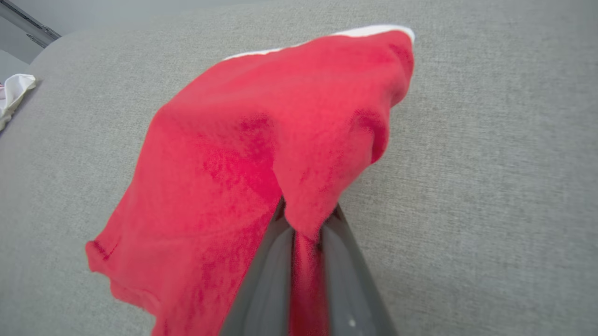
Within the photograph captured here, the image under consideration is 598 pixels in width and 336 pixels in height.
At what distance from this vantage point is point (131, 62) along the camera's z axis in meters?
0.265

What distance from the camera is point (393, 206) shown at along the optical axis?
0.137 m

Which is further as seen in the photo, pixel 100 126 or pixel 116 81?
pixel 116 81

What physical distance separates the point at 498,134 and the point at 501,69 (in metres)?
0.051

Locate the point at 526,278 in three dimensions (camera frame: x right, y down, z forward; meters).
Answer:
(0.115, 0.056, 0.110)

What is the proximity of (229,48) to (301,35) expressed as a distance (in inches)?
2.91

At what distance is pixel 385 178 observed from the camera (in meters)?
0.143

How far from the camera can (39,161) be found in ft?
0.828

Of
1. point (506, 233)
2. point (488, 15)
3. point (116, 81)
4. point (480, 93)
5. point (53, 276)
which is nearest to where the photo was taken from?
point (506, 233)

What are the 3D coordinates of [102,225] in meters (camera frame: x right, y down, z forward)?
(-0.169, 0.051, 0.193)

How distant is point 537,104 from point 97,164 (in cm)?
35.5

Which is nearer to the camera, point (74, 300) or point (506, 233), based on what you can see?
point (506, 233)

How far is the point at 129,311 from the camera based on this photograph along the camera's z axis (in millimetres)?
163

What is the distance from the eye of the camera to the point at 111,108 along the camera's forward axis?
241mm

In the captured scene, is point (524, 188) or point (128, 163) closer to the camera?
point (524, 188)

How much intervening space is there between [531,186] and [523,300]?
6.0 cm

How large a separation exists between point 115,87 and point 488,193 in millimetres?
356

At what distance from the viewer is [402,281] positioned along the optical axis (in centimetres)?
12.4

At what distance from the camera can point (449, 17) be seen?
180mm

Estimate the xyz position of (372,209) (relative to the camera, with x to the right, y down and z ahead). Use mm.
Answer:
(45, 26, 139)

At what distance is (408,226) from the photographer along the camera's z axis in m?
0.131

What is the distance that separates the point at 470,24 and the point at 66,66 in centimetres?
49.2

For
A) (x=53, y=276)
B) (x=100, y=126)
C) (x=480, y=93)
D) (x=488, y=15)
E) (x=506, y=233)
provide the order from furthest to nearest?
(x=100, y=126)
(x=53, y=276)
(x=488, y=15)
(x=480, y=93)
(x=506, y=233)
